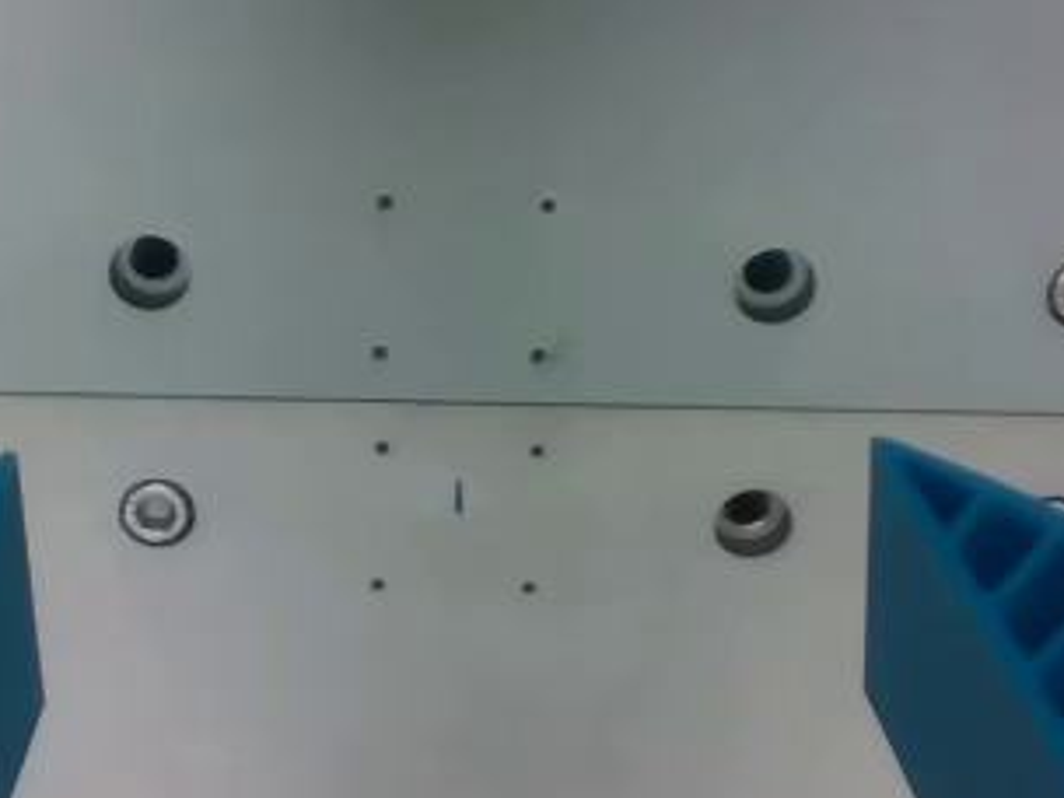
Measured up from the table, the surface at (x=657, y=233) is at 0.00m.
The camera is 0.44m above the table.
